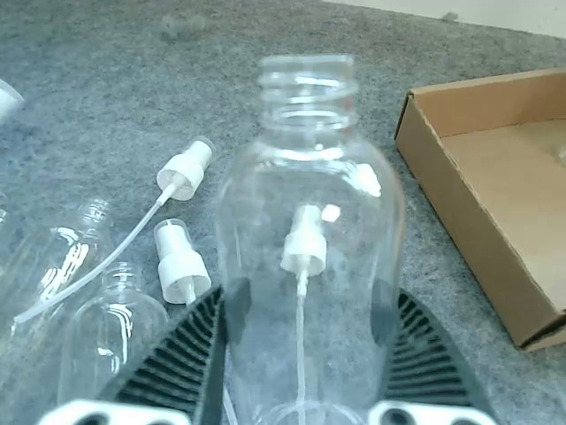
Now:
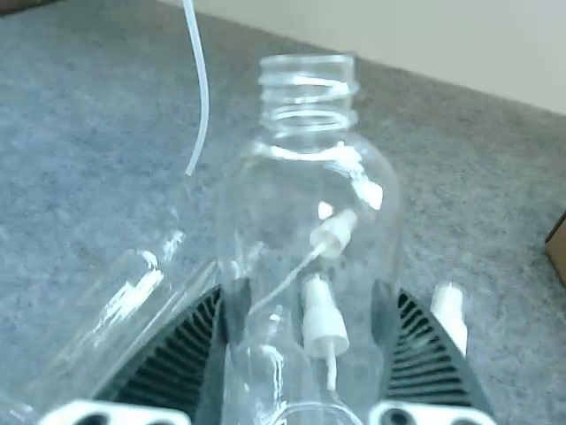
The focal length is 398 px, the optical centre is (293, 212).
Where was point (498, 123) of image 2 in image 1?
[347, 32]
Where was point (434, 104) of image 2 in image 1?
[283, 21]
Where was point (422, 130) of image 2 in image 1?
[273, 50]
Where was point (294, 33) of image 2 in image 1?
out of view
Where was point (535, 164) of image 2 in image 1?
[383, 66]
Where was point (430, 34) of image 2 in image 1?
out of view
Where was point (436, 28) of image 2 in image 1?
out of view
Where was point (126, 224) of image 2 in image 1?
out of view
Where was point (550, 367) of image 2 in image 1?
[407, 251]
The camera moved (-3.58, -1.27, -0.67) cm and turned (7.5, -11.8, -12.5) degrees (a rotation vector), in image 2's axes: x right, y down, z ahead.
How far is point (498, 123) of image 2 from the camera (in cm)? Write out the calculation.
In image 1: (347, 32)
Lens distortion: small
Without the rotation = (347, 32) rotated by (-7.5, 11.8, 12.5) degrees = (462, 108)
Parallax in x = 462 − 498 = -36 px
Pixels from centre = 462 − 293 = 169 px
Depth = (focal length × move right − pixels from centre × move ahead) / parallax = (398 × (-3.58) − 169 × (-0.67)) / (-36) = (-1424.84 − (-113.23)) / (-36) = -1311.61 / (-36) = 36.4 cm
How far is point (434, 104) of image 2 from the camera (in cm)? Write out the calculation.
In image 1: (283, 21)
Lens distortion: small
Without the rotation = (283, 21) rotated by (-7.5, 11.8, 12.5) degrees = (399, 88)
Parallax in x = 399 − 434 = -35 px
Pixels from centre = 399 − 293 = 106 px
Depth = (focal length × move right − pixels from centre × move ahead) / parallax = (398 × (-3.58) − 106 × (-0.67)) / (-35) = (-1424.84 − (-71.02)) / (-35) = -1353.82 / (-35) = 38.7 cm
